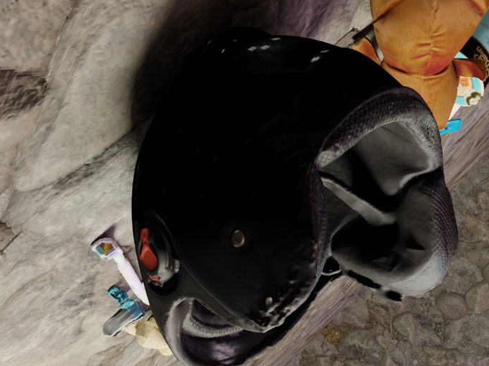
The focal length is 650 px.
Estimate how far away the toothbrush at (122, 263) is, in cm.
69.1
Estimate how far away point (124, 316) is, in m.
0.79
